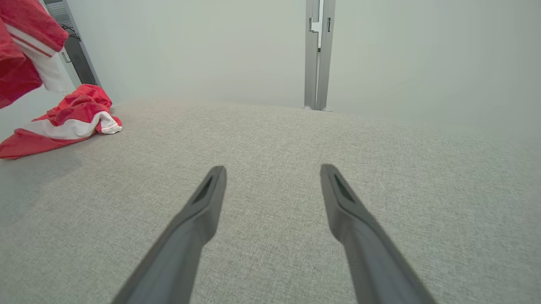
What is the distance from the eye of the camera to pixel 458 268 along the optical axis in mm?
180

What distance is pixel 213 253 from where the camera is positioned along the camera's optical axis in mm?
204

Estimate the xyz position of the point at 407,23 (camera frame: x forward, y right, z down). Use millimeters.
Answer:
(587, 343, -321)

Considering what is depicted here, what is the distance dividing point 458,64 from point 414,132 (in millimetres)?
399

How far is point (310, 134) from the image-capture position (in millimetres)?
358

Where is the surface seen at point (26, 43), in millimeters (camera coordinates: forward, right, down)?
(278, -315, -140)

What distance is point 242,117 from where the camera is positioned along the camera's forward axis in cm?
42.9

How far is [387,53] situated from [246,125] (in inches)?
19.01

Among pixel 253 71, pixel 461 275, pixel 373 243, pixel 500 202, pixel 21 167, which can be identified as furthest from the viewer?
pixel 253 71

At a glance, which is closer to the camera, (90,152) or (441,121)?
(90,152)

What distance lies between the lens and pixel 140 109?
1.674ft

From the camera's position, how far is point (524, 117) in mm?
603

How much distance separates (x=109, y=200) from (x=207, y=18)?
0.696 m

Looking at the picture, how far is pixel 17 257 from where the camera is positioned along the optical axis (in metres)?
0.219

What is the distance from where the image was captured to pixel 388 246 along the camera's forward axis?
0.068 metres

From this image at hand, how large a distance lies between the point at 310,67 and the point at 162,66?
59.0 centimetres

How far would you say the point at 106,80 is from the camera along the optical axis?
1054mm

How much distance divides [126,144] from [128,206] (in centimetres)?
15.1

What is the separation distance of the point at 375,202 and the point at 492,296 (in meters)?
0.106

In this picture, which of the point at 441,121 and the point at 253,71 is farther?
the point at 253,71

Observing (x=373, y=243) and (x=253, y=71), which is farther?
(x=253, y=71)

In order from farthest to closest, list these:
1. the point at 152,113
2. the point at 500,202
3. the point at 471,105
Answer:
the point at 471,105, the point at 152,113, the point at 500,202

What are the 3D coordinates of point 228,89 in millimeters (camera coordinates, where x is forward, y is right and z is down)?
(866, -156, -233)
